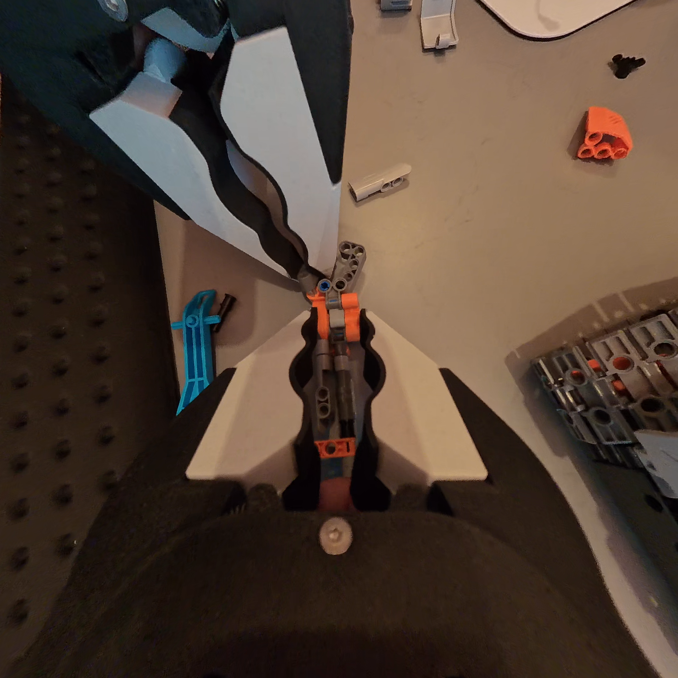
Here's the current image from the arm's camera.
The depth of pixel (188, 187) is 10.1 centimetres.
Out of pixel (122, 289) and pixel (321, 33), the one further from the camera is pixel (122, 289).
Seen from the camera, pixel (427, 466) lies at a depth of 6.5 centimetres.
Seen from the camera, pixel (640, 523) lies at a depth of 11.2 centimetres.
